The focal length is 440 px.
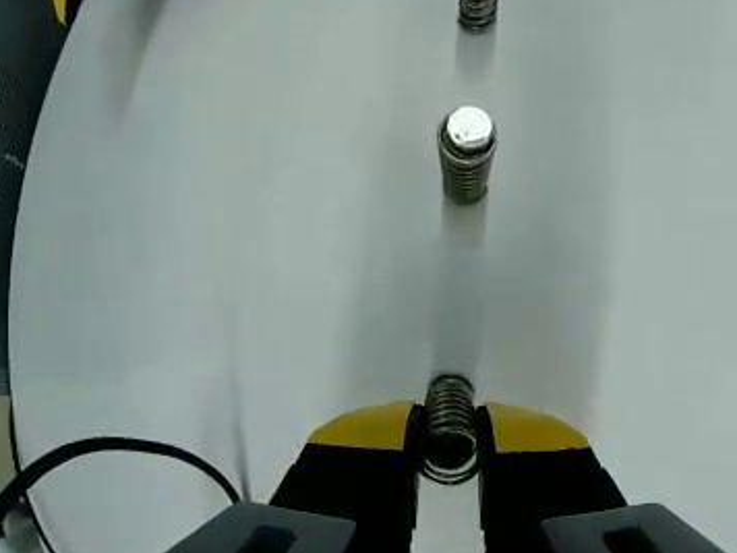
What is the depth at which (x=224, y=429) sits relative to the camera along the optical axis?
6.76 inches

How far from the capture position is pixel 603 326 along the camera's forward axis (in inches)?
5.68

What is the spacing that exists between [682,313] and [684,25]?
134 millimetres

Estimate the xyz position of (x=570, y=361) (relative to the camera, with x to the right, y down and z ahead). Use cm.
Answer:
(7.2, 3.3, 14.6)

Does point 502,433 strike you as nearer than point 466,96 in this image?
Yes

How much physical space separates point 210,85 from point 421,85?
99 mm

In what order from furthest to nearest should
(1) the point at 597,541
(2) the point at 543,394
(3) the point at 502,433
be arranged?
(2) the point at 543,394
(3) the point at 502,433
(1) the point at 597,541

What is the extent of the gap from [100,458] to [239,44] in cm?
22.0

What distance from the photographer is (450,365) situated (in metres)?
0.15

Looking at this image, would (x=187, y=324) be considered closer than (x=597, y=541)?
No

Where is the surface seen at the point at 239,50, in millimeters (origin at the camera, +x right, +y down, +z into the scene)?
(-64, -102, 180)

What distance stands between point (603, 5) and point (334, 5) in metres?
0.12

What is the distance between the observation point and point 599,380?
0.472 feet

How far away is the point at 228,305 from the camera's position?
17.3 centimetres

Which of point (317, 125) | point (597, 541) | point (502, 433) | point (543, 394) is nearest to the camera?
point (597, 541)

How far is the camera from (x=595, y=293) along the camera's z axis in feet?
0.48

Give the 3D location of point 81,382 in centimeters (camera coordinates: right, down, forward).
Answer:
(-15.1, 5.9, 19.0)

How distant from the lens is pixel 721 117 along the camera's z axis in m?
0.14

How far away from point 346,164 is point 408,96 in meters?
0.04

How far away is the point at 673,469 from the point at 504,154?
0.485 ft

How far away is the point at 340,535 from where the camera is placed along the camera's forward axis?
59mm

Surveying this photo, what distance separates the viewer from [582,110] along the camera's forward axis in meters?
0.15

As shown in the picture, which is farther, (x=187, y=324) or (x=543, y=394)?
(x=187, y=324)
